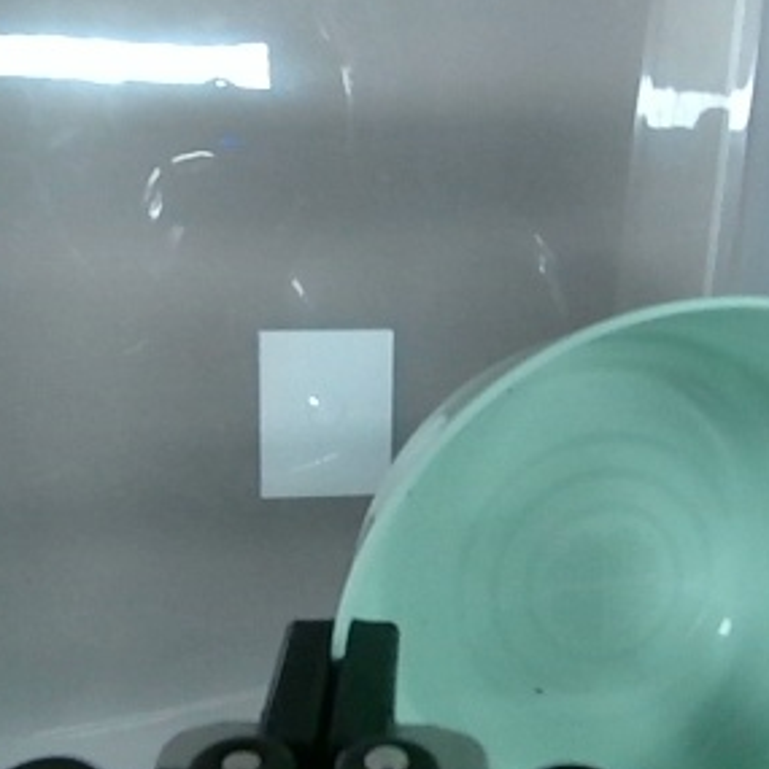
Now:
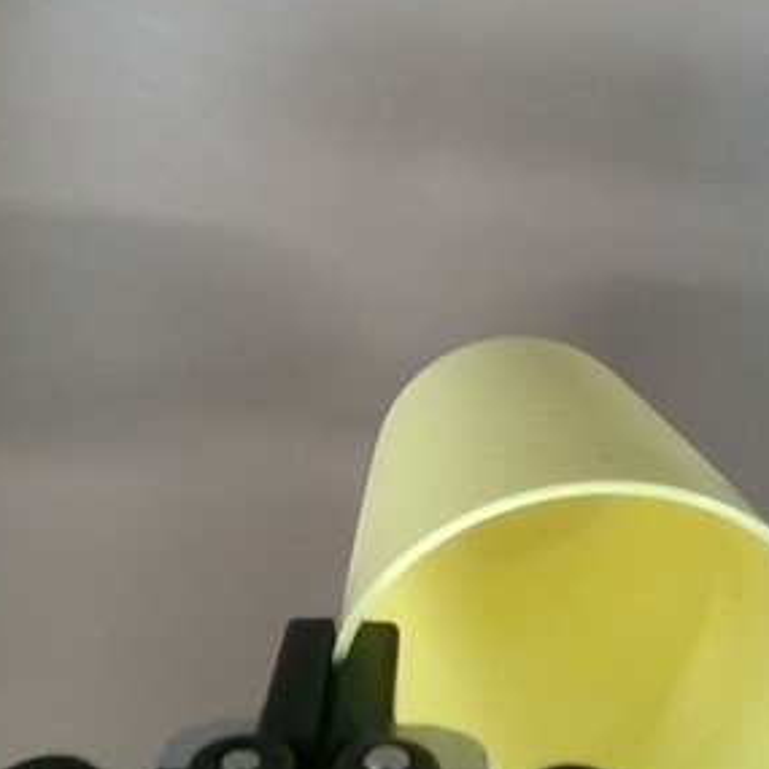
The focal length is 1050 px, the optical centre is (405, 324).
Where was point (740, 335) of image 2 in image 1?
out of view
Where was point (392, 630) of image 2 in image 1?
on the gripper
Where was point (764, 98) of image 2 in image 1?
out of view
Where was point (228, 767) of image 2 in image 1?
on the gripper
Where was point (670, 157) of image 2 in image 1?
out of view
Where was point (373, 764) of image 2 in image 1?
on the gripper
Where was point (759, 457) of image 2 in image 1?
out of view
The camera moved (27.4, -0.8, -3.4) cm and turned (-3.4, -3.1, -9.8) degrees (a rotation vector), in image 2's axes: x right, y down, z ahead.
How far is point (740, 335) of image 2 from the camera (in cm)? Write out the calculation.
Same point in image 1: out of view, so can't triangulate
Depth by eye ~ 32.9 cm
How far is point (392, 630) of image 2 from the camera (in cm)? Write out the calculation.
Same point in image 1: it moves with the camera, so can't triangulate
Depth by eye ~ 15.8 cm
